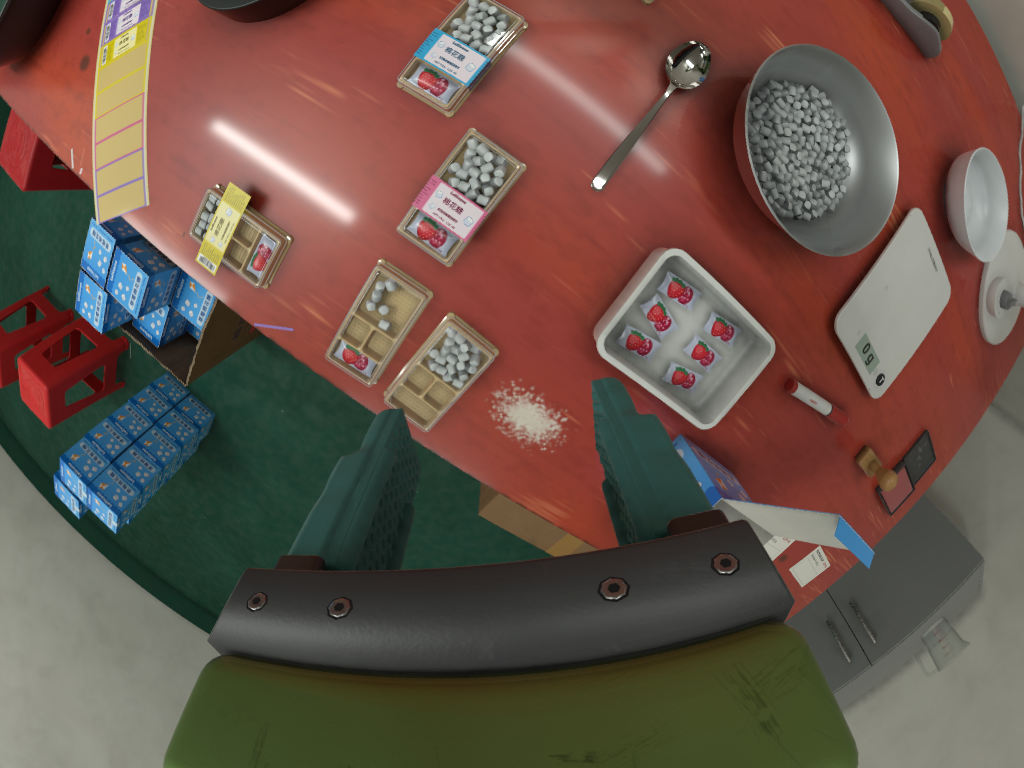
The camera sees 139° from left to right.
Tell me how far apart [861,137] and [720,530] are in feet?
1.580

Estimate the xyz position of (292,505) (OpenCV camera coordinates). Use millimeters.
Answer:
(-859, 476, 1457)

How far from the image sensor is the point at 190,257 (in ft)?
1.179

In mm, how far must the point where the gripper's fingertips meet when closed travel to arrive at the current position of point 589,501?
377

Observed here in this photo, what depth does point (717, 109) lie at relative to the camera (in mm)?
311

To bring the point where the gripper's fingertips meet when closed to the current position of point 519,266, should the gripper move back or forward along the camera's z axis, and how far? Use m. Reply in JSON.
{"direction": "forward", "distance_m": 0.226}

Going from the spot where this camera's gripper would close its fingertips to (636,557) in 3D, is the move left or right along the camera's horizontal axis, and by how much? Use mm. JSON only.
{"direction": "right", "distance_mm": 23}

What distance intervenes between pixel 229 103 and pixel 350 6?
155 millimetres

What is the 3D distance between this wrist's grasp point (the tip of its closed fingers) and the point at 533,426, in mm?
298

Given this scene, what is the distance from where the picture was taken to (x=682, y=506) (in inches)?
3.17

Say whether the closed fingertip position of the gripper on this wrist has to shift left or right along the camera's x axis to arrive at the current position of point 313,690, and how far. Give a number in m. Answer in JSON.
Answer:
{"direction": "left", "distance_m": 0.023}

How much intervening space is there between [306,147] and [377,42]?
0.395 feet

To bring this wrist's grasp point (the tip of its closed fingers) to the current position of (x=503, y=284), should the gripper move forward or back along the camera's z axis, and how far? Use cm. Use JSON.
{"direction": "forward", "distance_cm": 23.3}

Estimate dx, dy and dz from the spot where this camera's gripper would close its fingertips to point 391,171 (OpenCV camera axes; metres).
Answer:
(-0.105, -0.208, 0.186)

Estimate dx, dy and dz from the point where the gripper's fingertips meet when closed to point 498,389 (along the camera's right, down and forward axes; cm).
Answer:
(-1.0, -1.0, 27.8)

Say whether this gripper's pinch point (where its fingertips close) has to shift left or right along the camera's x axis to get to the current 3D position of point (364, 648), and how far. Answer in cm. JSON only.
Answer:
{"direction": "left", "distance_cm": 1.8}

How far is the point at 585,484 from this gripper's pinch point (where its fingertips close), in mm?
357

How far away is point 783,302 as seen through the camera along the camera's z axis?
39.1 centimetres

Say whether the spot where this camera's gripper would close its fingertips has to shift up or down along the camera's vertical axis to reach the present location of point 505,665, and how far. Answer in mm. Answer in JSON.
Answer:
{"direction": "down", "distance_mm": 21}

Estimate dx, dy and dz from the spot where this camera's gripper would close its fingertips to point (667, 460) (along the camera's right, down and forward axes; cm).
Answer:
(4.1, 0.3, -5.7)
